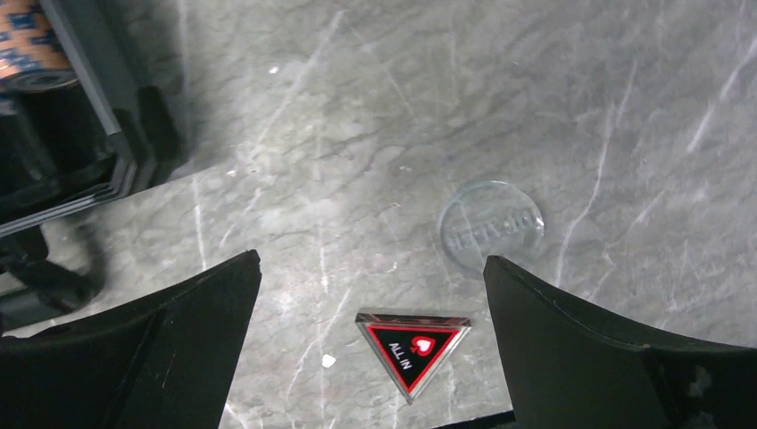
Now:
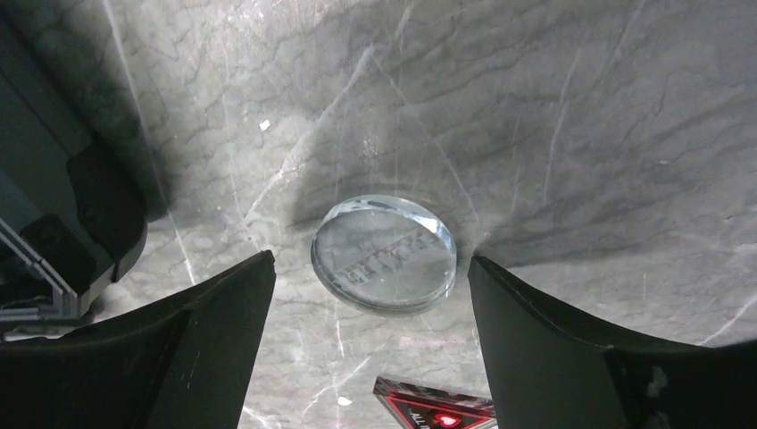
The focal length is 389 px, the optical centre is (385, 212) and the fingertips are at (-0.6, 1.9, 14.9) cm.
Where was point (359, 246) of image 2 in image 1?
[339, 154]
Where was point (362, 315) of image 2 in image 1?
[342, 235]
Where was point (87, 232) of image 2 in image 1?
[146, 133]
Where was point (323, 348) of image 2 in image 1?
[309, 286]
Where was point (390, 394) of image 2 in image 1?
[370, 321]
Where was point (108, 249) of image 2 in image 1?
[156, 152]
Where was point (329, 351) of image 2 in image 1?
[314, 290]
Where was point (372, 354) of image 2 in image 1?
[352, 283]
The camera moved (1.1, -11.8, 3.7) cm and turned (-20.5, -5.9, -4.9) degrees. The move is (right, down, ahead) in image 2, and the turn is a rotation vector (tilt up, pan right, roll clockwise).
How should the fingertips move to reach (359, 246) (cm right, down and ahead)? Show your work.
Same point in image 1: (339, 154)
Lens distortion: small
Corrected for the turn = (339, 154) rotated by (20.5, 5.9, 4.9) degrees = (389, -5)
Disparity in y = -5 - 246 = -251 px
Pixels from centre = -5 - 212 = -217 px
Depth = (focal length * move down - pixels from centre * move ahead) / disparity = (389 * (-11.8) - (-217) * 3.7) / (-251) = (-4590.2 - (-802.9)) / (-251) = -3787.3 / (-251) = 15.1 cm
Right of the camera = (x - centre x) * depth / focal length = (359 - 385) * 15.1 / 389 = -1.0 cm
Down from the camera = (y - centre y) * depth / focal length = (246 - 212) * 15.1 / 389 = 1.3 cm
From the fingertips = (right, down, depth) - fingertips = (-1.0, 1.3, 15.1) - (-0.6, 1.9, 14.9) = (-0.4, -0.6, 0.2) cm
Would closing now pinch that exact spot? maybe
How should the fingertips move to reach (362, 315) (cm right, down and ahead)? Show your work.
Same point in image 1: (342, 235)
Lens distortion: small
Corrected for the turn = (342, 235) rotated by (20.5, 5.9, 4.9) degrees = (386, 90)
Disparity in y = 90 - 315 = -225 px
Pixels from centre = 90 - 212 = -122 px
Depth = (focal length * move down - pixels from centre * move ahead) / disparity = (389 * (-11.8) - (-122) * 3.7) / (-225) = (-4590.2 - (-451.4)) / (-225) = -4138.8 / (-225) = 18.4 cm
Right of the camera = (x - centre x) * depth / focal length = (362 - 385) * 18.4 / 389 = -1.1 cm
Down from the camera = (y - centre y) * depth / focal length = (315 - 212) * 18.4 / 389 = 4.9 cm
From the fingertips = (right, down, depth) - fingertips = (-1.1, 4.9, 18.4) - (-0.6, 1.9, 14.9) = (-0.5, 3.0, 3.5) cm
Would closing now pinch that exact spot? no
